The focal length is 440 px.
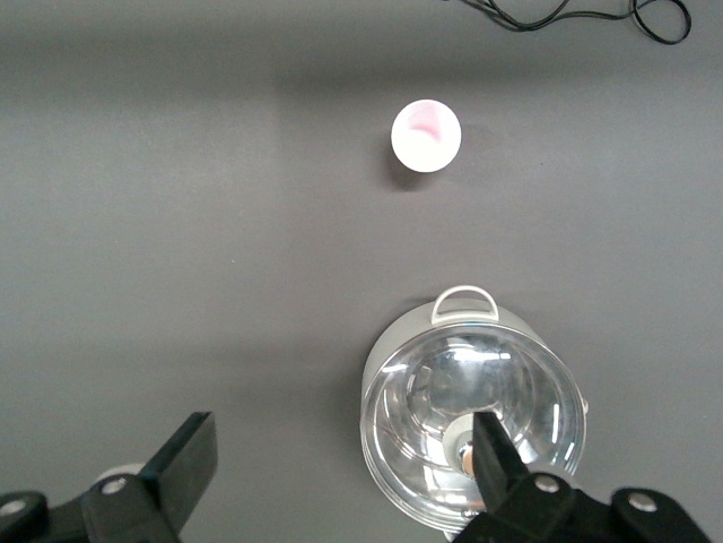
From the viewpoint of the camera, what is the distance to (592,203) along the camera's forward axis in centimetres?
56.0

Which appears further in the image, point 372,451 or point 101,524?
point 372,451

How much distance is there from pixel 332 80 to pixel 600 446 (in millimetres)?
611

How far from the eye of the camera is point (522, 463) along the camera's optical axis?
0.12m

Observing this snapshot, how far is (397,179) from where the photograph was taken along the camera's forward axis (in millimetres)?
567

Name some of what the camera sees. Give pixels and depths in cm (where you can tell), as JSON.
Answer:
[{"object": "pink cup", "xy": [426, 136], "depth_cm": 55.4}, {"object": "black cable", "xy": [565, 16]}, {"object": "grey pot", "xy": [437, 390], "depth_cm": 58.0}]

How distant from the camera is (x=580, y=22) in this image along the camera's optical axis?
1.749ft

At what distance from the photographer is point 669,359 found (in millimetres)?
581

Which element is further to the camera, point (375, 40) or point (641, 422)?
point (641, 422)

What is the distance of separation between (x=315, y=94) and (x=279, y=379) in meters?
0.38

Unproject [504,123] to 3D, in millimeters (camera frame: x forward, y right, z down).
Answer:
(553, 177, -189)

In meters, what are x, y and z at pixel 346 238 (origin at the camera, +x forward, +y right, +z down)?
(0.580, -0.025, -0.046)

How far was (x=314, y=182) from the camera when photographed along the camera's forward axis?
22.53 inches

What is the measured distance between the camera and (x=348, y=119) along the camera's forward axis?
0.56 metres

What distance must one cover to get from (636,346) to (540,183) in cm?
25.5

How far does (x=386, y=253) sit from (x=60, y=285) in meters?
0.46

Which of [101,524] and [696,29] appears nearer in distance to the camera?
[101,524]

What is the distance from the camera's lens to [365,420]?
0.47 metres
